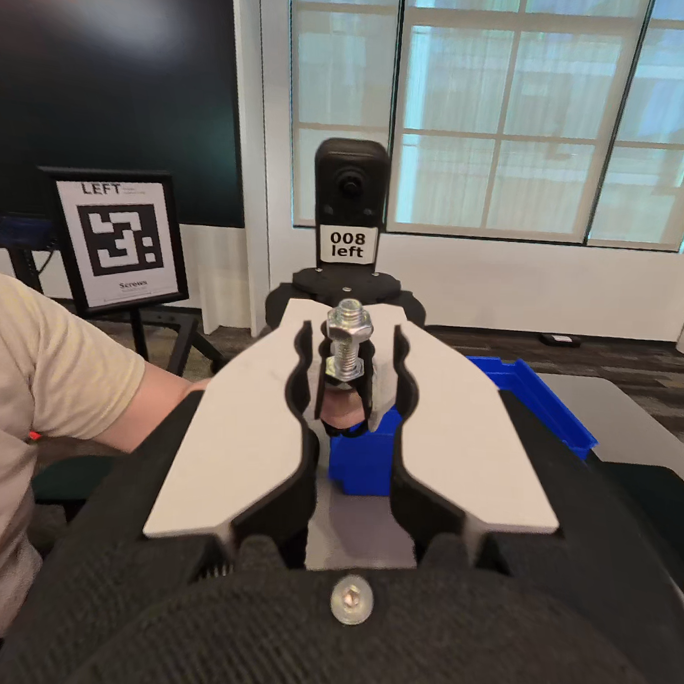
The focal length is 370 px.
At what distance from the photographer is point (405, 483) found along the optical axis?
0.071 metres

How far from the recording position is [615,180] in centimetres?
257.7

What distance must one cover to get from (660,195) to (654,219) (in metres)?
0.161

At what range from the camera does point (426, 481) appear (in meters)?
0.070

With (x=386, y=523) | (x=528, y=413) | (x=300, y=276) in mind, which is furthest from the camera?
(x=386, y=523)

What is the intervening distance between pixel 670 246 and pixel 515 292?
3.866 feet

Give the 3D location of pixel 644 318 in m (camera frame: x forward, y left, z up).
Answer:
(2.828, -2.424, 0.189)

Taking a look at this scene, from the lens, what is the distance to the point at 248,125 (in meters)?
2.361

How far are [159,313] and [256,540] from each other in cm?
186.3

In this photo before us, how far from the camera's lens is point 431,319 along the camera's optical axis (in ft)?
9.805

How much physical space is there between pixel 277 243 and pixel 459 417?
2978 mm

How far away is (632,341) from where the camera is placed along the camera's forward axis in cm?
296.4

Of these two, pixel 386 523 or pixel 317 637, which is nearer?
pixel 317 637

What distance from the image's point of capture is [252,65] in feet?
7.586

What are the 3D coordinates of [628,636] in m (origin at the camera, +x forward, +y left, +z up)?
(0.048, -0.039, -0.040)

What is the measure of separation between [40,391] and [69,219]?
571 millimetres

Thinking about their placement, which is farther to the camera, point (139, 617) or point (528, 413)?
point (528, 413)

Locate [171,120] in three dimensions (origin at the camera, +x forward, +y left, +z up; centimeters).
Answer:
(130.9, 58.8, 76.9)

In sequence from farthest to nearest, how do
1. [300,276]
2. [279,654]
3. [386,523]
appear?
1. [386,523]
2. [300,276]
3. [279,654]

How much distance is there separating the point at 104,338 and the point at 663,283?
141.97 inches

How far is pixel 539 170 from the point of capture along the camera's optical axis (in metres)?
2.611

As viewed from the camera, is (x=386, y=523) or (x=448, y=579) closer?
(x=448, y=579)

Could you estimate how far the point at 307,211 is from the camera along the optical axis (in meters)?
2.871
